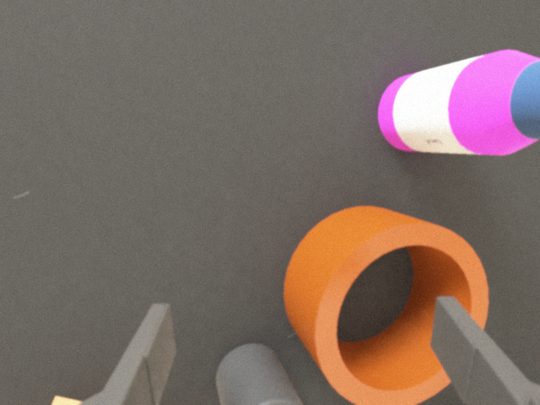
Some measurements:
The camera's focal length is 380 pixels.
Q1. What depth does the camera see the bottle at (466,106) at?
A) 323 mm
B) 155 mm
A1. B) 155 mm

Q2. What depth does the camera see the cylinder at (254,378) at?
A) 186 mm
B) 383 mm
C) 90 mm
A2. A) 186 mm

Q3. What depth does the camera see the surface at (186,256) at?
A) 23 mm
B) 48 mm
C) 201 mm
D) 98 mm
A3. C) 201 mm

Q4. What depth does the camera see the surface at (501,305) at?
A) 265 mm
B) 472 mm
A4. A) 265 mm

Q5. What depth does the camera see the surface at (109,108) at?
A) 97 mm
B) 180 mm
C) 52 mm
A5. B) 180 mm

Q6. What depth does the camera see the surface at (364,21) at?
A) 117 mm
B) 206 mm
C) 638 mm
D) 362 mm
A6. B) 206 mm

